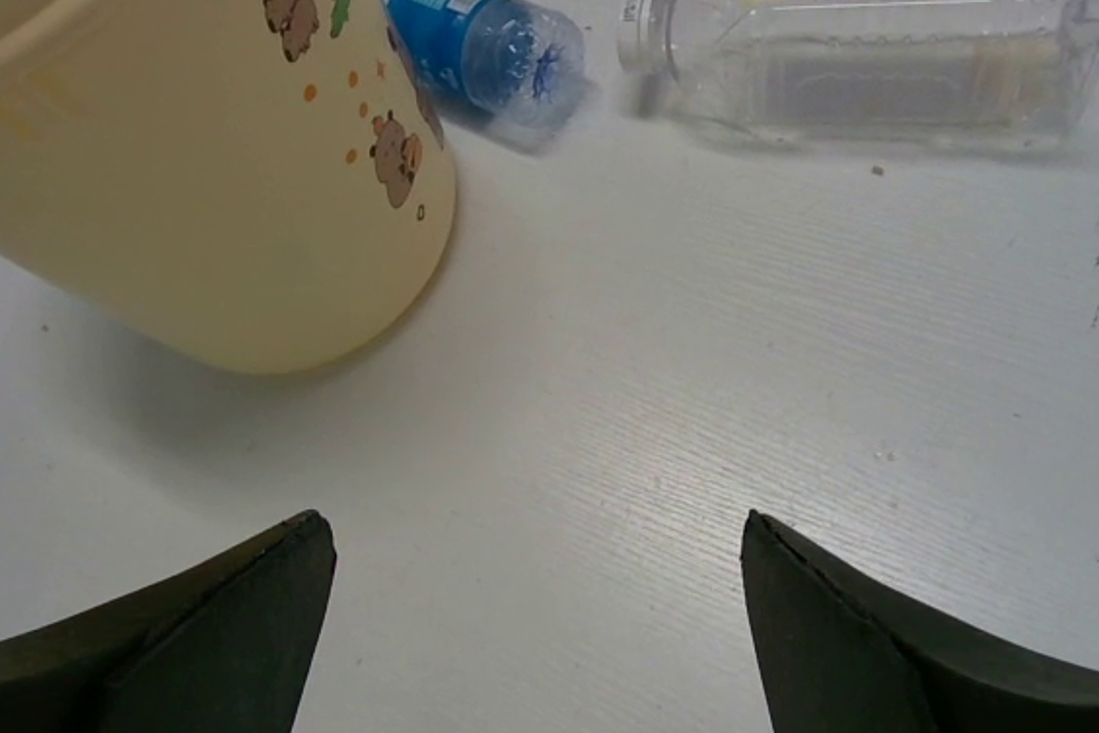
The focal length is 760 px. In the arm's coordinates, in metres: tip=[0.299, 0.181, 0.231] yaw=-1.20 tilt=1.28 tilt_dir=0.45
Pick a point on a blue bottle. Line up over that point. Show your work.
Blue bottle: pixel (496, 51)
Going straight down, the gripper lands at: (669, 660)
Gap right in the image: about -0.073 m
Gap up in the image: about 0.319 m
Image right, in the arm's axes = (cos(yaw), sin(yaw)) = (cos(-1.20), sin(-1.20)) = (0.362, -0.932)
Image up, in the arm's axes = (-sin(yaw), cos(yaw)) = (0.932, 0.362)
Move = gap right * image right + gap up * image up = -0.073 * (0.362, -0.932) + 0.319 * (0.932, 0.362) = (0.271, 0.184) m
Target = tip + move = (0.299, 0.181) + (0.271, 0.184) = (0.570, 0.365) m
Length of the move = sqrt(0.271^2 + 0.184^2) = 0.328 m
Lined up before moving (within 0.02 m)? 0.328 >= 0.02, so no
